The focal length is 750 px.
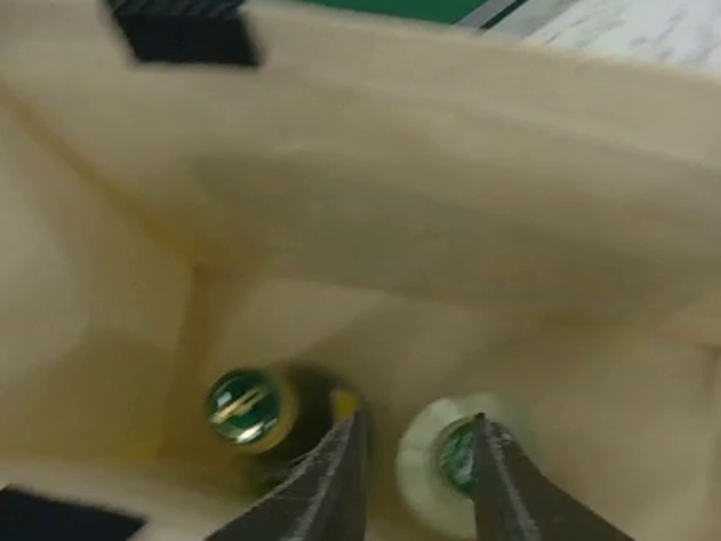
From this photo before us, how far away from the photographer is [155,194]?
329 mm

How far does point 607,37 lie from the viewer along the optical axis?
47.8 centimetres

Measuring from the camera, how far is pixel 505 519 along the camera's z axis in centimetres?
9.3

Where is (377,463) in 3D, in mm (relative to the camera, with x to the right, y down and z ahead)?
(10, 109, 416)

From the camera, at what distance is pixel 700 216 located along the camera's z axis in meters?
0.232

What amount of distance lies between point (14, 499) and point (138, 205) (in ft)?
0.582

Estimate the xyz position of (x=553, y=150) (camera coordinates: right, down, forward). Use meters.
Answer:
(0.058, -0.036, 0.223)

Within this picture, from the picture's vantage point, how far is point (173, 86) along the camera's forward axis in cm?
23.3

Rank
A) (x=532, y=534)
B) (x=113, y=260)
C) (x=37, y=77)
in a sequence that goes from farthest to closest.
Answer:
1. (x=113, y=260)
2. (x=37, y=77)
3. (x=532, y=534)

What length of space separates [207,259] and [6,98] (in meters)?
0.187

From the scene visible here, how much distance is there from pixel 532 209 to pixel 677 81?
7.1 cm

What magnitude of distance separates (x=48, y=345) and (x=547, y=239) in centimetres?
19.1

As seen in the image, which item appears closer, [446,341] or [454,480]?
[454,480]

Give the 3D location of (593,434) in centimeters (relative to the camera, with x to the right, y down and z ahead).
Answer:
(13.2, 9.3, 40.8)

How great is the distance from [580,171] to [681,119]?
0.108ft

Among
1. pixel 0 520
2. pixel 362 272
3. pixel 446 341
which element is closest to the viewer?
pixel 0 520

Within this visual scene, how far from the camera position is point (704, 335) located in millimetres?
386

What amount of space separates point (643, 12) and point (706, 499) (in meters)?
0.307

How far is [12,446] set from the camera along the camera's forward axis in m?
0.263

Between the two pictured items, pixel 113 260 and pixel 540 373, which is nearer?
pixel 113 260

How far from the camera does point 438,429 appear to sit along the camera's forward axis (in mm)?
285

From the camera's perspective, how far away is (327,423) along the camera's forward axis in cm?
30.2

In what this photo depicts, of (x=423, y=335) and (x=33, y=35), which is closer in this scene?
(x=33, y=35)
